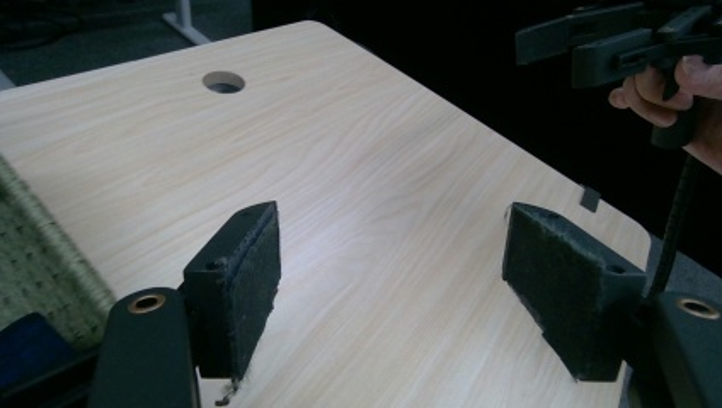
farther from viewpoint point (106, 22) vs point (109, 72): Point (106, 22).
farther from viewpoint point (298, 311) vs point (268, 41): Point (268, 41).
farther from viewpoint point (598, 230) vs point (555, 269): Point (598, 230).
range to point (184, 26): 1708 mm.
